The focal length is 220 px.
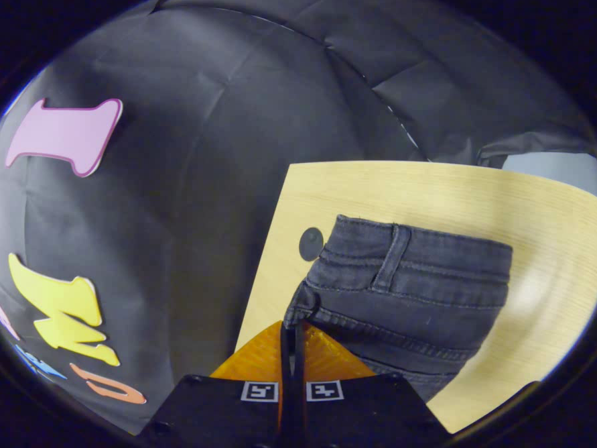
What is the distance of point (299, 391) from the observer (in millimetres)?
58

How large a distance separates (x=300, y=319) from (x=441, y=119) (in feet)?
2.668

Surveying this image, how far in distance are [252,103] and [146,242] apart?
0.377 metres

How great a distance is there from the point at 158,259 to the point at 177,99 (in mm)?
355

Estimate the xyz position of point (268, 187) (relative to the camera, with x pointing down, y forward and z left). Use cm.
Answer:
(-9.0, 45.3, 6.4)

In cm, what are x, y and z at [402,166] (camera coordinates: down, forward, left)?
(-7.5, 21.7, -11.9)

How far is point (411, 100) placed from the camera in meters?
0.522

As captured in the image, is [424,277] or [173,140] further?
[173,140]

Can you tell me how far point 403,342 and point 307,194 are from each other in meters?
0.294

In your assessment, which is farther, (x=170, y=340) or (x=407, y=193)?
(x=170, y=340)

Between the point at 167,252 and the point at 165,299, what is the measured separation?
0.116 m

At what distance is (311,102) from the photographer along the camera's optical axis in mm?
419

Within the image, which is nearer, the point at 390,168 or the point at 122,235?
the point at 390,168

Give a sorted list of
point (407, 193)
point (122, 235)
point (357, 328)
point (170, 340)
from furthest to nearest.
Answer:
point (170, 340)
point (122, 235)
point (407, 193)
point (357, 328)

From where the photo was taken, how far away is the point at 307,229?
0.342 m

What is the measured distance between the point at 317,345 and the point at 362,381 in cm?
4.6

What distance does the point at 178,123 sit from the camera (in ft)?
1.037

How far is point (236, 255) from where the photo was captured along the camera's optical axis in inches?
17.24

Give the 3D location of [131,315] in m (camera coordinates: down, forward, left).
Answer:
(0.214, 0.309, 0.349)

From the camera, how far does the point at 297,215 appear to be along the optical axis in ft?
1.221

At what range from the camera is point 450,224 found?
0.161 metres

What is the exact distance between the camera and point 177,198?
13.62 inches

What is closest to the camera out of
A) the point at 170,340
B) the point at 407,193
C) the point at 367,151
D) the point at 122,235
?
the point at 407,193
